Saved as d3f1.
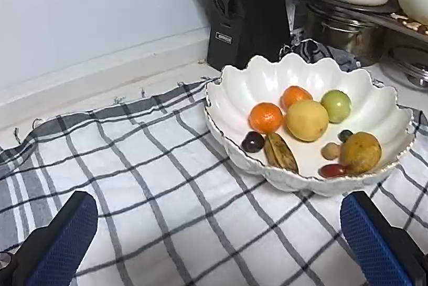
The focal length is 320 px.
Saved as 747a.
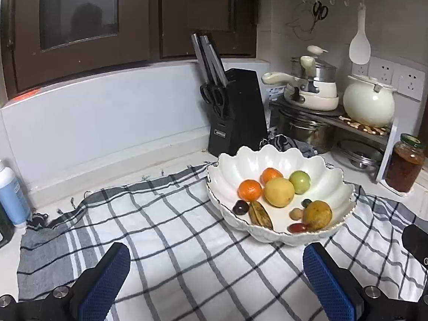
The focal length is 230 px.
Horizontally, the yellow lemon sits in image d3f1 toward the right.
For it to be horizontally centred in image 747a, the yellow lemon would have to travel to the left.
